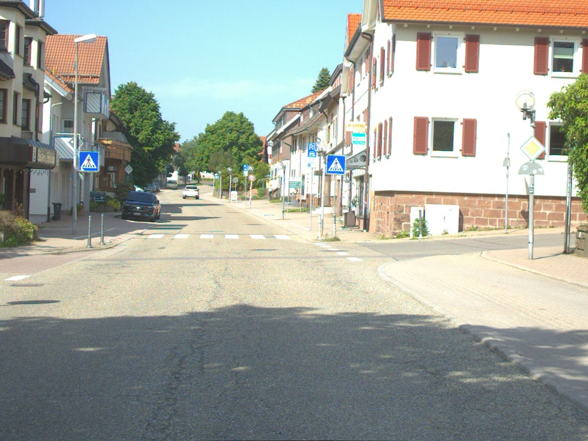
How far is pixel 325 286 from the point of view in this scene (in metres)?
21.0

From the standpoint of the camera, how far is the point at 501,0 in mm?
43386

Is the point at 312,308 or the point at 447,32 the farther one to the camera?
the point at 447,32

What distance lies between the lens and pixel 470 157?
4304cm

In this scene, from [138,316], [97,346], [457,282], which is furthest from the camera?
[457,282]

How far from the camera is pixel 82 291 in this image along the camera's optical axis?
19510 millimetres

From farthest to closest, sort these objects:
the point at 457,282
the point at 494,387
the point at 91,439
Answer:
1. the point at 457,282
2. the point at 494,387
3. the point at 91,439

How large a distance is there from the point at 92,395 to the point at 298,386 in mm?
1688

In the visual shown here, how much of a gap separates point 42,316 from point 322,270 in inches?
405

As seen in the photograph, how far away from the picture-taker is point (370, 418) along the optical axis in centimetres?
875

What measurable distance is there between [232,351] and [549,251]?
20335 millimetres

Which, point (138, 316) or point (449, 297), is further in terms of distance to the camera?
point (449, 297)

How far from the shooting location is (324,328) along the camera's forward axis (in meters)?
14.5

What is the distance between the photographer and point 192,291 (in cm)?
1947

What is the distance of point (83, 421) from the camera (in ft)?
28.2

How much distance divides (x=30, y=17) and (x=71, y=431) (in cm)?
4434

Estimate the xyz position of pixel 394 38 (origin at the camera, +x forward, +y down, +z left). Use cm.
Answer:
(4771, -685, -383)

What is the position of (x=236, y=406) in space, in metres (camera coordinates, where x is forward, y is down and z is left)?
(9.27, 1.36, 0.42)

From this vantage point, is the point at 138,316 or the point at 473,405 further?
the point at 138,316

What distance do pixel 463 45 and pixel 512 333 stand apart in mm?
34274

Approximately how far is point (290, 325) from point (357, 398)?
17.4ft

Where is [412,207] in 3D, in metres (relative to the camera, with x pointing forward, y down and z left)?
(43.20, -0.44, -4.07)

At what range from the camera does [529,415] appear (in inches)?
354
